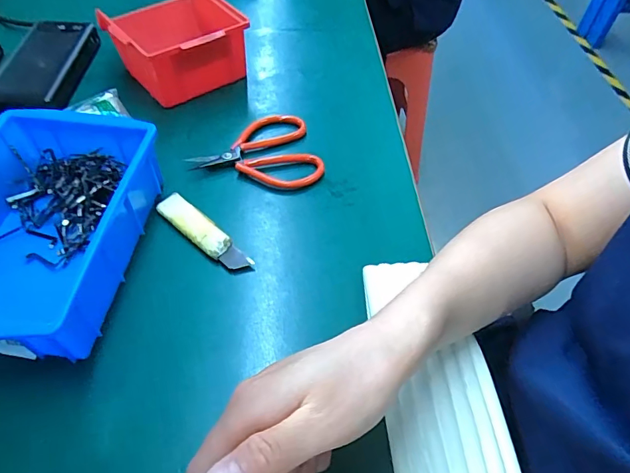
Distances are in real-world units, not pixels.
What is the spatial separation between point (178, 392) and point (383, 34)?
3.080 feet

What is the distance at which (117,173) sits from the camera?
413mm

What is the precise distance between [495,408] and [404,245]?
15.0cm

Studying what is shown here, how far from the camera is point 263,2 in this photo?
0.66 meters

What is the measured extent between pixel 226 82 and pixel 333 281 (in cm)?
28.8

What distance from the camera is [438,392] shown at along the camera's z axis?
0.31m

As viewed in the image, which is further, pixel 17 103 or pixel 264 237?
pixel 17 103

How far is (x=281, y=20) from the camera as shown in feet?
2.07

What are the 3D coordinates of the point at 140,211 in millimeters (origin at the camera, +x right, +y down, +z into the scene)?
(-155, -22, 401)

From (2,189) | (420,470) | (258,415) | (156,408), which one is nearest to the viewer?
(258,415)

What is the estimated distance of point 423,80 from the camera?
1261 millimetres

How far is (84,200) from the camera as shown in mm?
384

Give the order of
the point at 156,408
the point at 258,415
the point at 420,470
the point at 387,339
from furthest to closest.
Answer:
the point at 156,408, the point at 420,470, the point at 387,339, the point at 258,415

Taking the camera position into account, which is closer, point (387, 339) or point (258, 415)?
point (258, 415)

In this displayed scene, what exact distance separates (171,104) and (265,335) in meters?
0.30

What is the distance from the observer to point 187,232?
39.1 centimetres

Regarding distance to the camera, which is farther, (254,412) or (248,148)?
(248,148)

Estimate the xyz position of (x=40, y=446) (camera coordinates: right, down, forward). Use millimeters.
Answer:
(-175, 134, 287)

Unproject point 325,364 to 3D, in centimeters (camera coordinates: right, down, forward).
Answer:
(0.5, 6.2, 21.6)

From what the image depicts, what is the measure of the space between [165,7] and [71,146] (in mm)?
238

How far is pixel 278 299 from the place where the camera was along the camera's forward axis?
361 mm

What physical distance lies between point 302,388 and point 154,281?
0.21 meters

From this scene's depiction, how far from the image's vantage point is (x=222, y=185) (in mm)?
438
